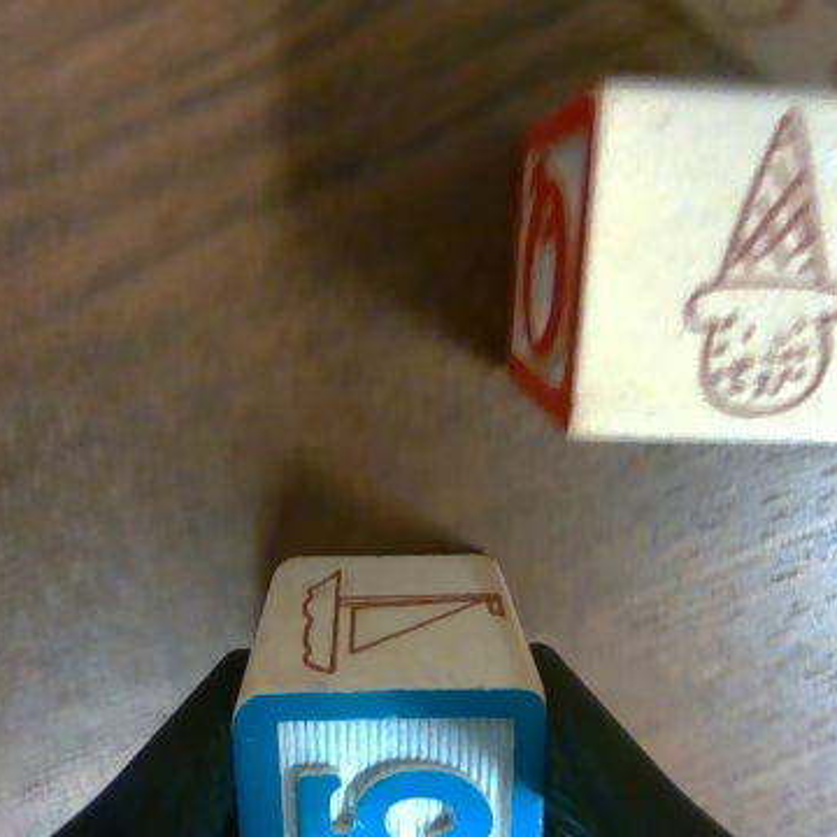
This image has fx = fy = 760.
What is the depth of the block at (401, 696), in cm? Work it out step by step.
Physical size ≈ 2.9 cm
Edge pixels: (240, 696), (542, 696)
Apparent size = 542 − 240 = 302 px
Depth = focal length × physical size ÷ apparent size = 760 × 2.9 ÷ 302 = 7.3 cm
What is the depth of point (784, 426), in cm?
6.7
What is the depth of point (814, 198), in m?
0.062
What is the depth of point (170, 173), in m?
0.088
